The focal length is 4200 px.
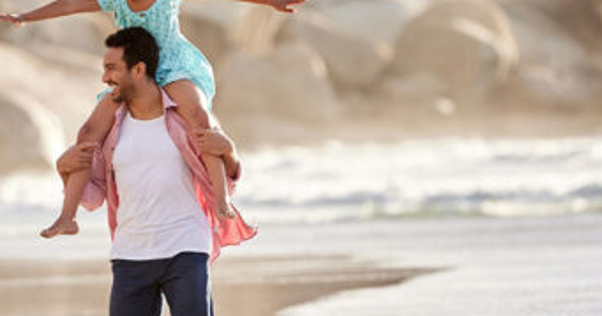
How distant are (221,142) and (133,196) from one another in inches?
16.1

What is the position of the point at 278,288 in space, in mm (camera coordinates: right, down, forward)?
(-151, 858, 27574)

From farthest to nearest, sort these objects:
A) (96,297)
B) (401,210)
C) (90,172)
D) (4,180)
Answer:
(4,180) > (401,210) > (96,297) > (90,172)

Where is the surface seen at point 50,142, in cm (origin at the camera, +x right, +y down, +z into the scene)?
(-409, -26, 6848)

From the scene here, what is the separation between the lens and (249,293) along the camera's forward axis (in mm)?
26743

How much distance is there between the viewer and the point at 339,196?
185ft

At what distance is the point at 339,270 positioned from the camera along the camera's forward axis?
30.7 m

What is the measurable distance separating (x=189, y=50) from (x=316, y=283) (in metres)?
13.5

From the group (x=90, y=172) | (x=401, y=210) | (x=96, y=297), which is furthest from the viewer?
(x=401, y=210)

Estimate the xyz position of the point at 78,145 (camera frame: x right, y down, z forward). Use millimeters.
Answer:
(-769, -43, 14514)

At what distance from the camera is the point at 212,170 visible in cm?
1426

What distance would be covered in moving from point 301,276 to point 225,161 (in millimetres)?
15322

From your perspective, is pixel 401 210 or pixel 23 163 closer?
pixel 401 210

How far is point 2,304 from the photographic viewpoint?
26008 mm

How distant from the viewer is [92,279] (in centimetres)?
2960

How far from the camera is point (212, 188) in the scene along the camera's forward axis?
1432 cm

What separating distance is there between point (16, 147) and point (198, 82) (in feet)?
171

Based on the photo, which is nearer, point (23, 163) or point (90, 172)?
point (90, 172)

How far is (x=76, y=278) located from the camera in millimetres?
30027

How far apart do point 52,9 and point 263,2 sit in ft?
2.68

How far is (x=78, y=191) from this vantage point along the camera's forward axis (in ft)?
47.9

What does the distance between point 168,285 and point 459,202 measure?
38.9m
